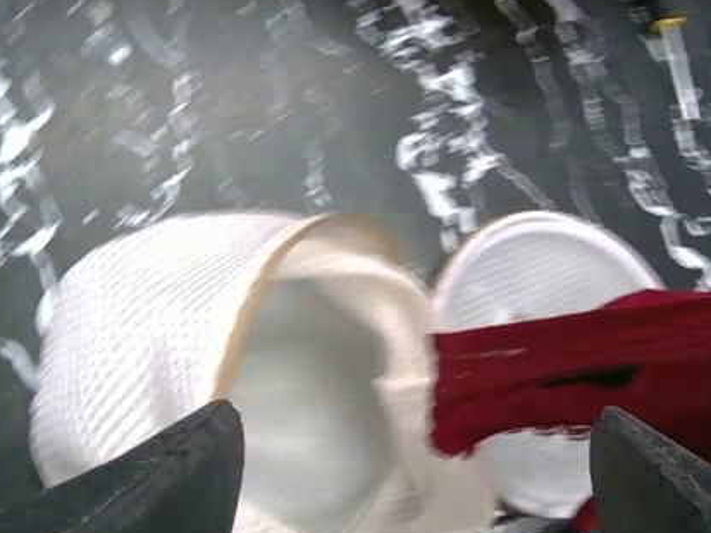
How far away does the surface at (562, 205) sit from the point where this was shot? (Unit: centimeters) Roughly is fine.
42 cm, roughly.
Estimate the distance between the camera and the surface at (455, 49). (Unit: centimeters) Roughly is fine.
Around 43 cm.
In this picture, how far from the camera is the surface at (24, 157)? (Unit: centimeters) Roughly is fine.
About 34 cm from the camera.
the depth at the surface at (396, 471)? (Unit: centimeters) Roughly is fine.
Roughly 32 cm from the viewpoint.
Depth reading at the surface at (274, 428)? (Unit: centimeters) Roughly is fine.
It's 34 cm away.
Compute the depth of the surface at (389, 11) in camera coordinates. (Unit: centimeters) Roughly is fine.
Roughly 42 cm.
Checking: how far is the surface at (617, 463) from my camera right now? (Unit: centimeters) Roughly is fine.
Roughly 12 cm from the viewpoint.
